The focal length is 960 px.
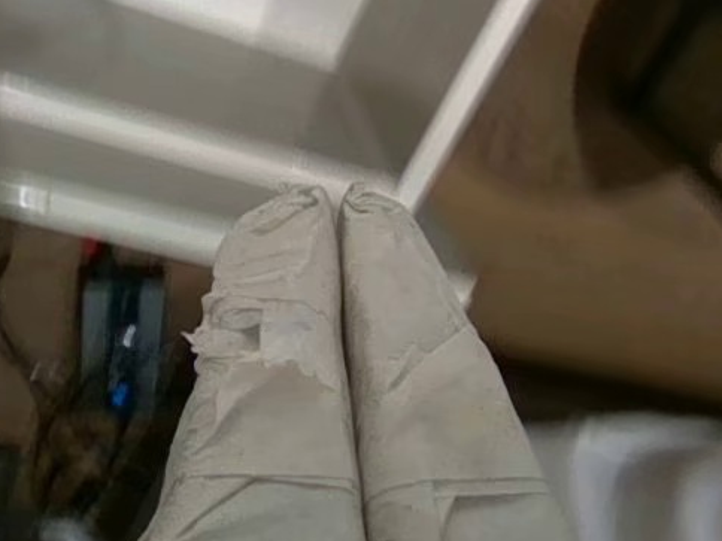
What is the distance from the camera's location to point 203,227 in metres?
0.475

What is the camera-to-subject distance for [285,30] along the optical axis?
1.941ft

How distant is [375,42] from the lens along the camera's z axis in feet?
1.956

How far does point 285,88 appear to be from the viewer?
23.98 inches
